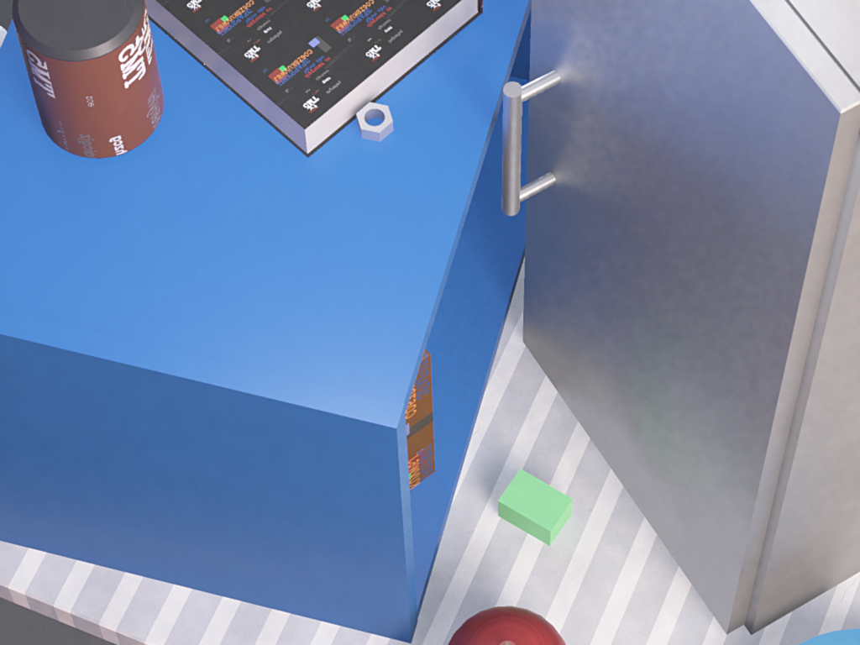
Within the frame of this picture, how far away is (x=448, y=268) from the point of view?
4.958ft

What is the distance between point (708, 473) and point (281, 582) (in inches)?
11.65

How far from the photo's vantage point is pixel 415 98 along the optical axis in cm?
155.7

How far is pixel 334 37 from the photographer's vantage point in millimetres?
1540

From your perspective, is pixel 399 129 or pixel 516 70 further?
pixel 516 70

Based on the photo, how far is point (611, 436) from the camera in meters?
1.755

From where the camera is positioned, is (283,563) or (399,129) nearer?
(399,129)

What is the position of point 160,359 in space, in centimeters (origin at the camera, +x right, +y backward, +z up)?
(-15.2, -147.6, -2.1)

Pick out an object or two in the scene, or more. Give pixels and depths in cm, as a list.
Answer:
- can (91, 72): 145.8 cm

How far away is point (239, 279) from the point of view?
150.0 centimetres

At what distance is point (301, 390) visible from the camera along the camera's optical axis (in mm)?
1465

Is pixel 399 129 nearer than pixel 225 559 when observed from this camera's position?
Yes

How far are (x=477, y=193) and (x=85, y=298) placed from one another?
45.9 cm

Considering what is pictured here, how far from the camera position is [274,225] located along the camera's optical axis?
1.517 metres

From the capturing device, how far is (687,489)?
1.659 metres

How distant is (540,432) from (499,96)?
13.06 inches

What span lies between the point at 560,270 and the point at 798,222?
1.335ft

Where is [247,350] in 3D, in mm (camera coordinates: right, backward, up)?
(-103, -1478, -16)
